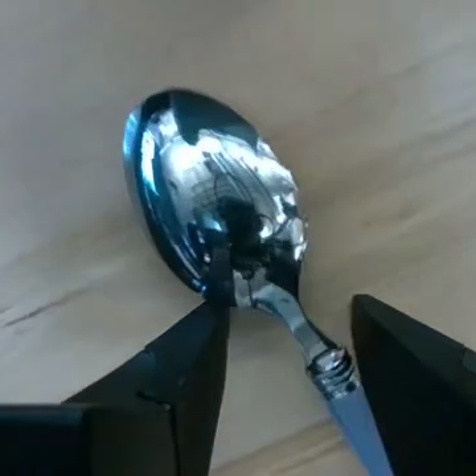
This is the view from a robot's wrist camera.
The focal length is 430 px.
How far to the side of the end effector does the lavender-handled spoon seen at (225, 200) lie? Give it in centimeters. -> Roughly 1.6 centimeters to the left for the lavender-handled spoon seen at (225, 200).
